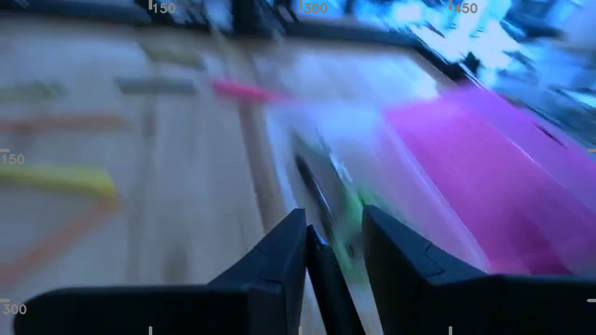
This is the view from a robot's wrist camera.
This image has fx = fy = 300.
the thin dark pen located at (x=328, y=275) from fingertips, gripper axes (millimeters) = 4 to the left, 3 down, 27 back
